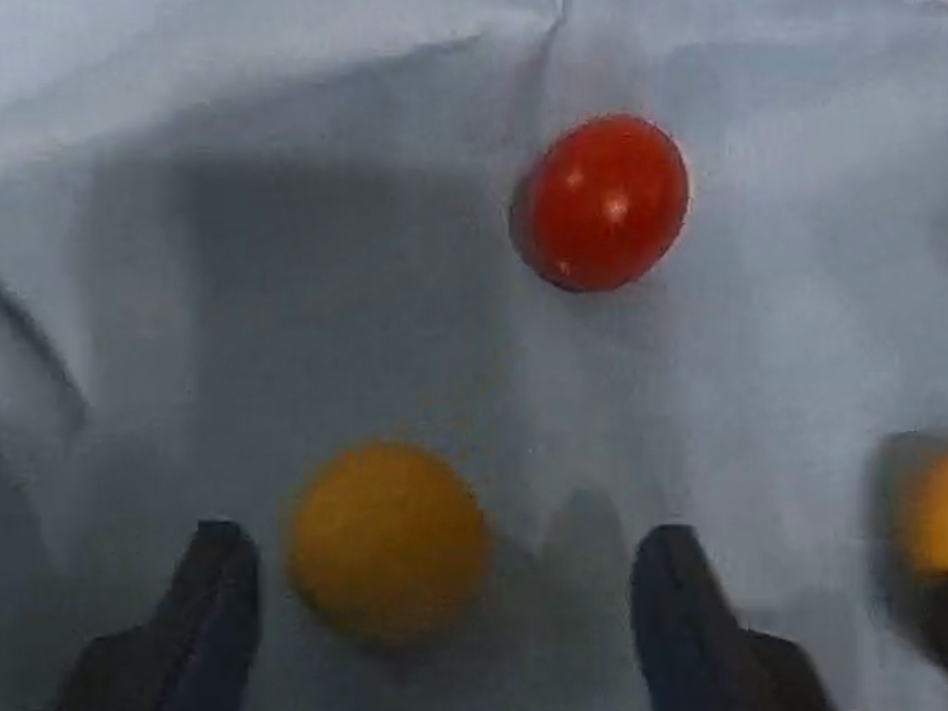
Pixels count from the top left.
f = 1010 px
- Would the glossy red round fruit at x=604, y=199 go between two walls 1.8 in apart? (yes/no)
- Yes
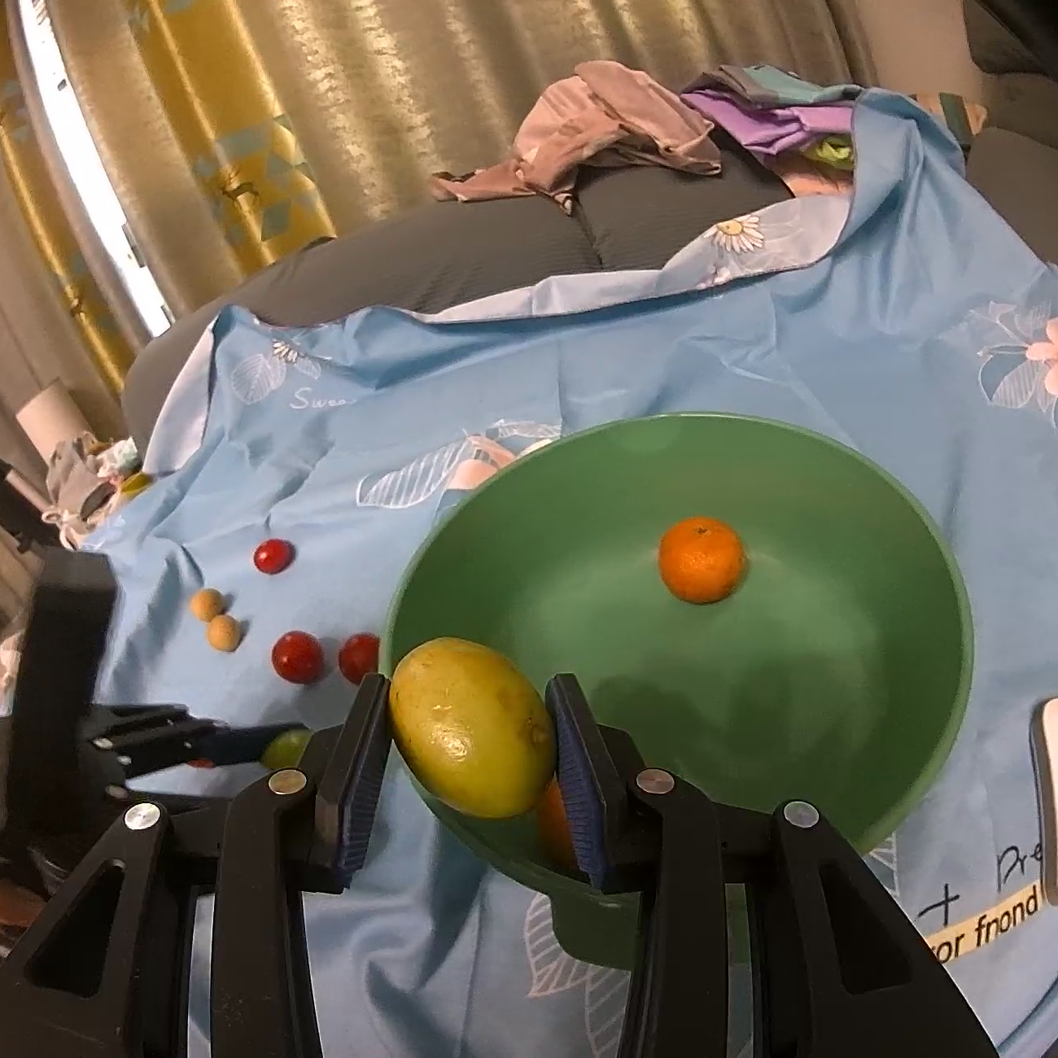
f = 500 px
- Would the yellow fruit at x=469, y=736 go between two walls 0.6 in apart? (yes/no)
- No
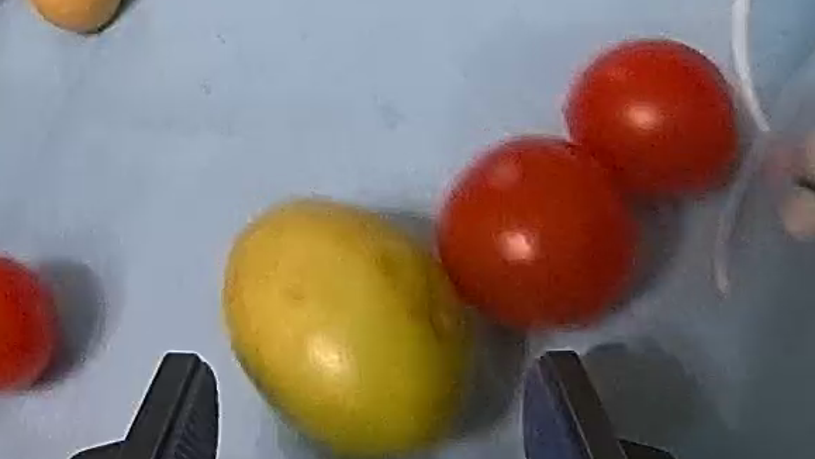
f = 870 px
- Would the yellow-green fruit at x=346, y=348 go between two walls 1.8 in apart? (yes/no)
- Yes
